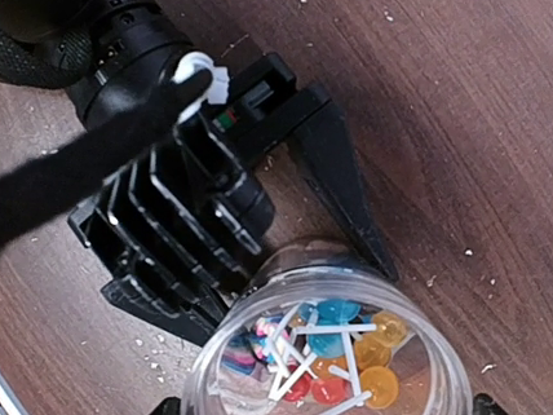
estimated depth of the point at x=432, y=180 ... 0.211m
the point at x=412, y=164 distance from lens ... 0.212m
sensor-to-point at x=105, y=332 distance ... 0.225m
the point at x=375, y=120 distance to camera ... 0.213m
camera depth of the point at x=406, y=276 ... 0.213m
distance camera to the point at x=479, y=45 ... 0.208m
